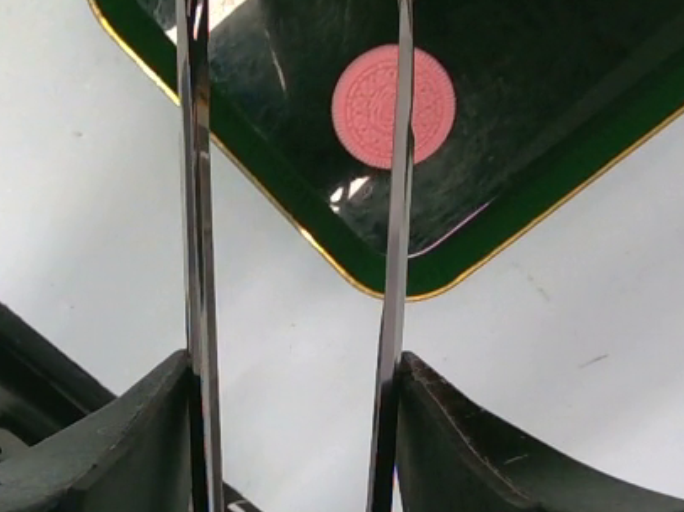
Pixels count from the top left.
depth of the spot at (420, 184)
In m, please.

0.262m

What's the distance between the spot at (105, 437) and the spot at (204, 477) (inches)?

2.0in

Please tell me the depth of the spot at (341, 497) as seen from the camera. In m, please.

0.324m

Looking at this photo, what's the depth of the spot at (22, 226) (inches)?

10.7in

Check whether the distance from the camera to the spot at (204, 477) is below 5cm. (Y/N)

N

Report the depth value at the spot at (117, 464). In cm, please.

8.1cm

